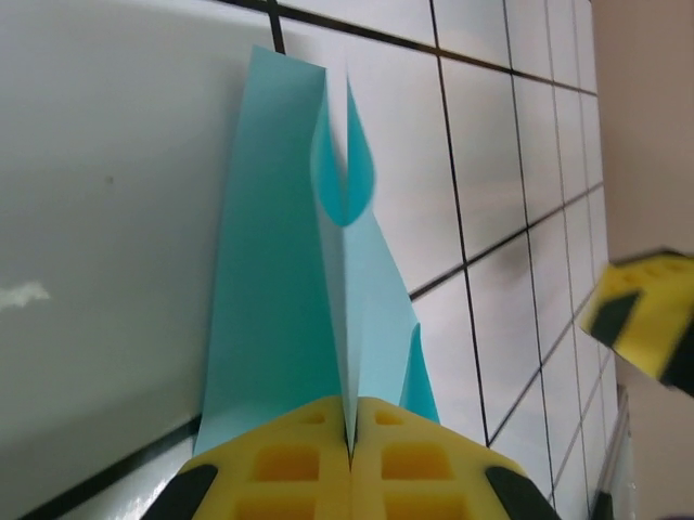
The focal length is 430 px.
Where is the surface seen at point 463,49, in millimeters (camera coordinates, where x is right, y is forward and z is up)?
(60, 214, 107)

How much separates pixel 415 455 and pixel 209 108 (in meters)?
0.089

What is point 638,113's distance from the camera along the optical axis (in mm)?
528

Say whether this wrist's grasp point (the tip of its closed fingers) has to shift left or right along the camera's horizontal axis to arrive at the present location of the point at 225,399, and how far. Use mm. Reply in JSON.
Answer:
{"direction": "left", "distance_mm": 31}

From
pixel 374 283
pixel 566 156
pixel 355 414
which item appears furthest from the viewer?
pixel 566 156

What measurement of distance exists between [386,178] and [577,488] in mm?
373

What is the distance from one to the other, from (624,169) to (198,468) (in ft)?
2.085

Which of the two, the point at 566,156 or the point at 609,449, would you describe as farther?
the point at 609,449

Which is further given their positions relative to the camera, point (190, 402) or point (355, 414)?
point (190, 402)

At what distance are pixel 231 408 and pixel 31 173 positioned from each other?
0.067 m

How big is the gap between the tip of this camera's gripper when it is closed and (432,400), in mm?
94

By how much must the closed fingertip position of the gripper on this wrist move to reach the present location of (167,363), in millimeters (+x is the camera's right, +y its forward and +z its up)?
(-41, 1, 12)

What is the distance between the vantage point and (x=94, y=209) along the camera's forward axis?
3.29 inches

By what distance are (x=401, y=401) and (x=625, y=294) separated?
10.2 cm

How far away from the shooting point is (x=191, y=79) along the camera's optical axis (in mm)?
100

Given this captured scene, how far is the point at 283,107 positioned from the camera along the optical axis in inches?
4.70

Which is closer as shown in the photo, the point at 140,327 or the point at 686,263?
the point at 140,327

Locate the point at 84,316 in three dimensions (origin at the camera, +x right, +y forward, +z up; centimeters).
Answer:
(-5.0, 8.2, -1.0)

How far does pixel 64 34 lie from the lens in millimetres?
80

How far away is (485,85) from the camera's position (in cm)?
23.5

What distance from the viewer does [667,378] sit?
20.1 centimetres

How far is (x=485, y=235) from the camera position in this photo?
0.755ft

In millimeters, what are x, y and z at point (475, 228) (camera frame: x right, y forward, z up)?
(67, 220, 18)

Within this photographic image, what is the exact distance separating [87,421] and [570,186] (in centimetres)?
40.1

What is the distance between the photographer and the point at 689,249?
529 millimetres

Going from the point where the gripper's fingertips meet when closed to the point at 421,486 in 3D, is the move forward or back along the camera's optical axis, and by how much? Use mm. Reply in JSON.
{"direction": "back", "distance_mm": 36}

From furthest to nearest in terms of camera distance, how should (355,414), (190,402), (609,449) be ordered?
(609,449)
(190,402)
(355,414)
